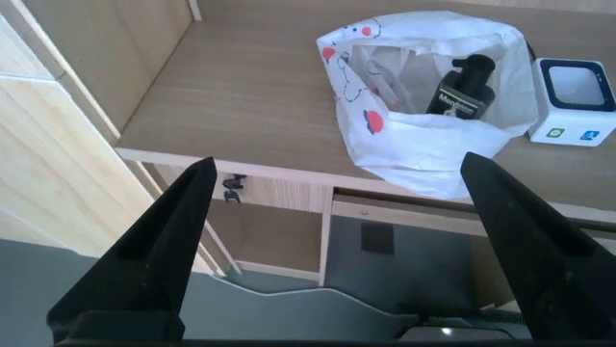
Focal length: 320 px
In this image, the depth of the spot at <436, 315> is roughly 1.00 meters.
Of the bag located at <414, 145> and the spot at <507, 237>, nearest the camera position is the spot at <507, 237>.
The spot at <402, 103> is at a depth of 0.49 meters.
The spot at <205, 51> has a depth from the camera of 0.57 meters.
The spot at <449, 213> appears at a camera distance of 0.52 meters.
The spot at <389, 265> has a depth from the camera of 1.08 meters.
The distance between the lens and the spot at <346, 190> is 0.52 meters.
